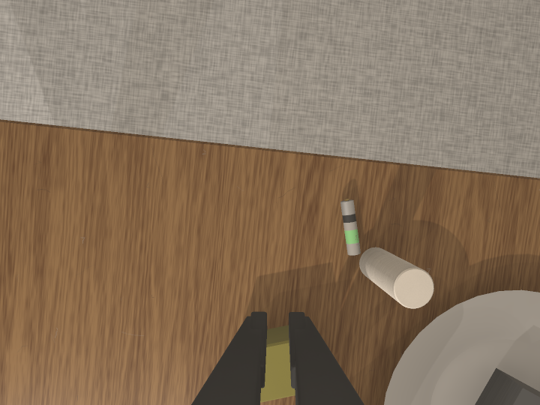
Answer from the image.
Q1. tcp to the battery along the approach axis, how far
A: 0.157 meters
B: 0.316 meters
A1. A

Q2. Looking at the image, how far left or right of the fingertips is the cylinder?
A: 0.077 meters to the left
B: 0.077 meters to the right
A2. B

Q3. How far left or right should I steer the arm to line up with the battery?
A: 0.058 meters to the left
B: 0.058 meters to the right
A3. B

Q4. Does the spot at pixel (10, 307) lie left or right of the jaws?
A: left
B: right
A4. A

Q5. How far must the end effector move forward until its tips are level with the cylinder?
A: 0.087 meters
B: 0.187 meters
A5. A

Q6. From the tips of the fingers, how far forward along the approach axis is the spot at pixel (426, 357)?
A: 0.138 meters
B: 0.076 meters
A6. A

